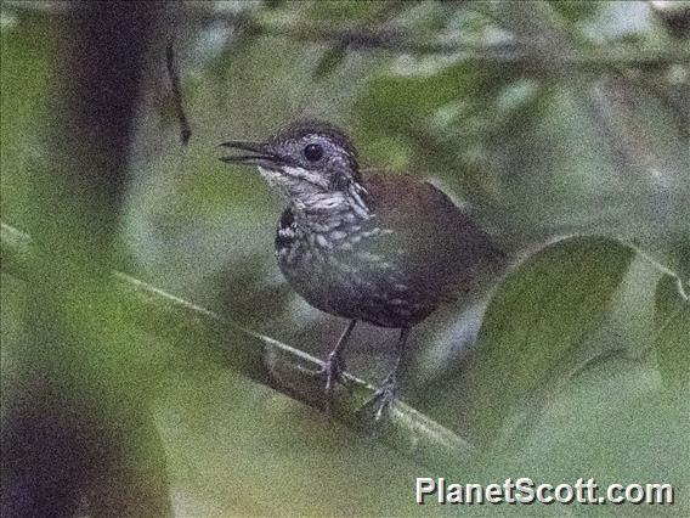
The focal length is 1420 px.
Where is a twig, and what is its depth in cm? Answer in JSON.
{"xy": [177, 94], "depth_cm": 55.0}
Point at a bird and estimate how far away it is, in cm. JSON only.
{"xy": [363, 238], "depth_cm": 54.5}
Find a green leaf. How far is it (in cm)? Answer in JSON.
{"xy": [541, 325], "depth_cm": 54.0}
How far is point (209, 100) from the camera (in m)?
0.548
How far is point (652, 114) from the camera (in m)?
0.537
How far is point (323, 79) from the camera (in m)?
0.545
